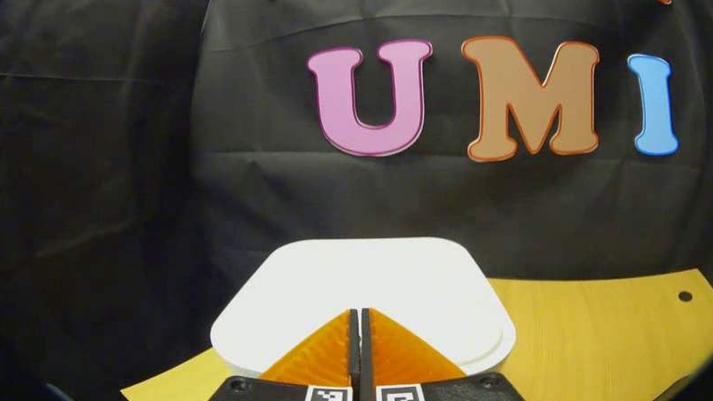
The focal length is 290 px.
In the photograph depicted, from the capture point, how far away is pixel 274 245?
85.3 centimetres

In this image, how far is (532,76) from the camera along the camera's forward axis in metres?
0.46

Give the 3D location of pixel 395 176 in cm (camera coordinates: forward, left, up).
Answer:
(66.0, -9.3, 6.4)

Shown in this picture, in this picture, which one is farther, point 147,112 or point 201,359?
point 147,112

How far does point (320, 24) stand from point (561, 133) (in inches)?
26.26

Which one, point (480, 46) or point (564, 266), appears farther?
point (564, 266)

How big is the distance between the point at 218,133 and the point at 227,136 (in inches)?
1.39

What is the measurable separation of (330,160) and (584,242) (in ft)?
2.33

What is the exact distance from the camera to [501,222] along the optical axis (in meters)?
0.61

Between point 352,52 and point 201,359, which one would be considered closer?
point 201,359

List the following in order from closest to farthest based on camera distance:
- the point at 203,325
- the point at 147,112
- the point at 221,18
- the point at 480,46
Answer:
the point at 480,46, the point at 147,112, the point at 221,18, the point at 203,325

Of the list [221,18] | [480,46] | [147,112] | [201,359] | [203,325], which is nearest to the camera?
[201,359]

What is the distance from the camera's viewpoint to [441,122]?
578mm

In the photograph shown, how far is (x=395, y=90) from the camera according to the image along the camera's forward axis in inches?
23.09

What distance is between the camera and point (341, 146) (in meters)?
0.69

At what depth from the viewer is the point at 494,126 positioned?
1.748 feet

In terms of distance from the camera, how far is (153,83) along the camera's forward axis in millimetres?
533

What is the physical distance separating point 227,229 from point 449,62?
0.85 metres

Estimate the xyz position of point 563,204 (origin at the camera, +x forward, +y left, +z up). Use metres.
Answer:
(0.536, -0.486, -0.025)

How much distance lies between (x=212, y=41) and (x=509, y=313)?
3.759 feet

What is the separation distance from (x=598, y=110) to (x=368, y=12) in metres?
0.61

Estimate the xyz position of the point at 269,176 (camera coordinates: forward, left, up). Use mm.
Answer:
(781, 249, 75)

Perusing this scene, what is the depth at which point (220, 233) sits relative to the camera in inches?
34.20
